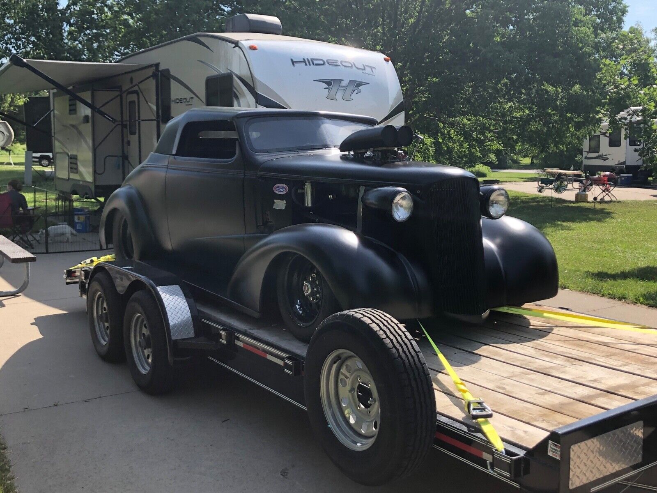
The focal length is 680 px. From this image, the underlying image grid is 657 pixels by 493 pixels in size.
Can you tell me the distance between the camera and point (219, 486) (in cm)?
389

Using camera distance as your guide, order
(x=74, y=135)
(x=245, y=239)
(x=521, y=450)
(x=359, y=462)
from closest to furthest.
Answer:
1. (x=521, y=450)
2. (x=359, y=462)
3. (x=245, y=239)
4. (x=74, y=135)

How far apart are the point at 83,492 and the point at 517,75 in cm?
1581

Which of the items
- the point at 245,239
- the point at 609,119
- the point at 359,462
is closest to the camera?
the point at 359,462

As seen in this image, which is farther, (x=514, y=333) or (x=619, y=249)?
(x=619, y=249)

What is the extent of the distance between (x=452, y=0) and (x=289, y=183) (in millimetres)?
14456

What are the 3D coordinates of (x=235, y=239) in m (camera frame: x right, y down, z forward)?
(-0.70, -0.05, 5.18)

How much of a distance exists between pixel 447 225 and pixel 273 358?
132 cm

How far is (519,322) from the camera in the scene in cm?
463

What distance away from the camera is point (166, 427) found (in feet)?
15.5

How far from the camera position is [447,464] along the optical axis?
164 inches

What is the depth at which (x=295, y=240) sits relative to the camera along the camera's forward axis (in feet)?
13.8

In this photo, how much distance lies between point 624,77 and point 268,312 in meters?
16.4

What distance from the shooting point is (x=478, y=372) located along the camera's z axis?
144 inches

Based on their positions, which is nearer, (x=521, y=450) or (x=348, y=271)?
(x=521, y=450)

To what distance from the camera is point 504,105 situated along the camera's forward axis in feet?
60.1

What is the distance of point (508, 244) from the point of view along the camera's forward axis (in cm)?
462

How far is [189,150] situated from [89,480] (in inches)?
115

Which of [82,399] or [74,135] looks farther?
[74,135]

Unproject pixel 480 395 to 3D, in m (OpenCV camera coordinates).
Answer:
(0.75, 0.73, 3.34)

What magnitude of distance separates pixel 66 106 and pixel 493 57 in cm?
1025

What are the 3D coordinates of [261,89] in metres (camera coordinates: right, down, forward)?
(-0.89, -2.09, 9.09)

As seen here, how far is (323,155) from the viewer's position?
5031 millimetres
